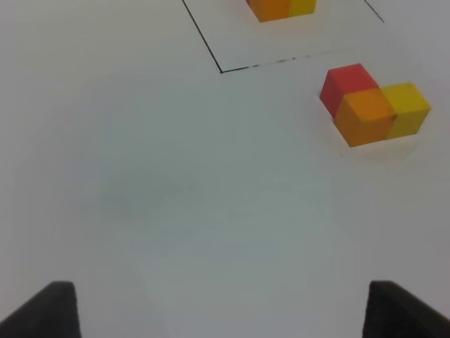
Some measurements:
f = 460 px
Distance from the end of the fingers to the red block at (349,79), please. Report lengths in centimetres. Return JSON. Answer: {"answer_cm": 40.6}
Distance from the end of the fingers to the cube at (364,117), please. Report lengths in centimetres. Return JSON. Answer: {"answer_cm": 36.2}
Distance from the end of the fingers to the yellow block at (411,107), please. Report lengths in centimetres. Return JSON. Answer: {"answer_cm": 39.2}
